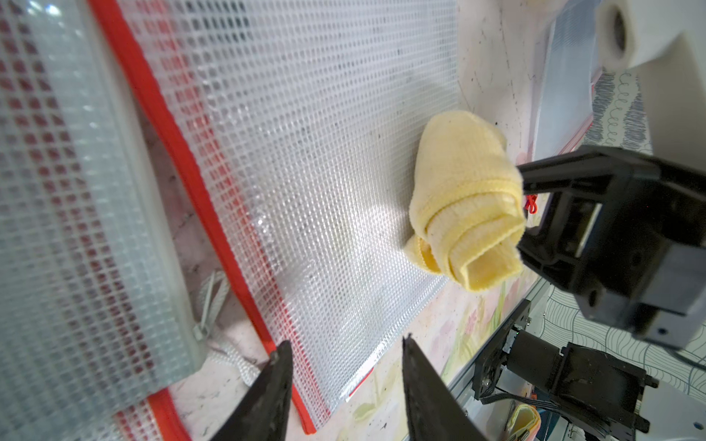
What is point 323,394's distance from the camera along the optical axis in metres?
0.148

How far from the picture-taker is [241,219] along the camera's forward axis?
0.094 m

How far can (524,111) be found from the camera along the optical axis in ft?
0.829

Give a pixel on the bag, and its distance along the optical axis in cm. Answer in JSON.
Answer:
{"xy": [305, 153], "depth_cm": 10.3}

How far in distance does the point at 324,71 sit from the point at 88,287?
0.331 feet

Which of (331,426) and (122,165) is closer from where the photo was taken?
(122,165)

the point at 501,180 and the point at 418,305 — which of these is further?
the point at 418,305

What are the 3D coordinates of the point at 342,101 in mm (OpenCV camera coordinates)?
(-2, -46, 107)

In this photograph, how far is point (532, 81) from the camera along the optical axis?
248 mm

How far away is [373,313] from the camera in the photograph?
161mm

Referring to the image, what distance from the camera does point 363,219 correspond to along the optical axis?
13.5cm

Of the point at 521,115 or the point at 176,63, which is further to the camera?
the point at 521,115

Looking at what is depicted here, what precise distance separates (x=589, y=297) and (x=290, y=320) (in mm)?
148

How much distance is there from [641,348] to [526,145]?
1.852 feet

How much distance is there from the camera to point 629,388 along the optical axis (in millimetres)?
295

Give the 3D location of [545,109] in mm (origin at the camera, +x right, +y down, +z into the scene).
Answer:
(232, -116, 289)

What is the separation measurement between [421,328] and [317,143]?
17.8 cm

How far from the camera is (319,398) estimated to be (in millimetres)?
146

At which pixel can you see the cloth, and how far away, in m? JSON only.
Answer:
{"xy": [466, 199], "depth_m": 0.108}
